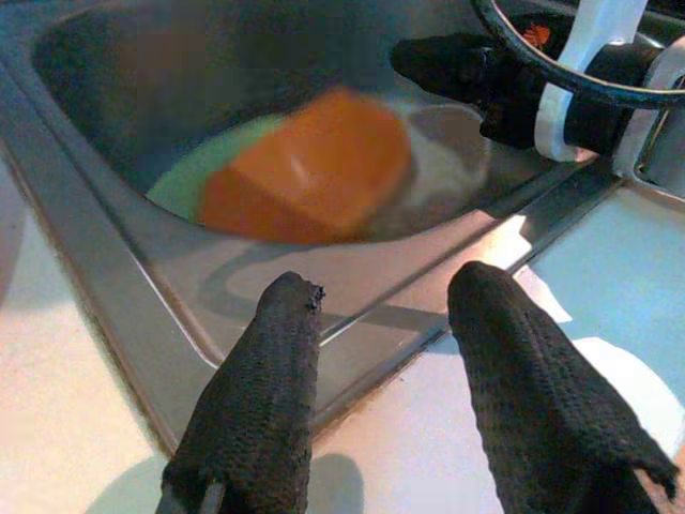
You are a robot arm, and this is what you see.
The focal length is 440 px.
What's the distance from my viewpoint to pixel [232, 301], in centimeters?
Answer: It's about 14.5 centimeters away.
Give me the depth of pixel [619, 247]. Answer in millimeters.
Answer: Close to 190 millimeters.
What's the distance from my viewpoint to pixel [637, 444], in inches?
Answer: I'd estimate 2.2 inches.
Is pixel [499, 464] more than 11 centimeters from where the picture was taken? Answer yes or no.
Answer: No
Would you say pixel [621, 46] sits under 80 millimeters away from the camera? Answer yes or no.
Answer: No
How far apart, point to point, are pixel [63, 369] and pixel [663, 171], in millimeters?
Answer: Approximately 241 millimeters.
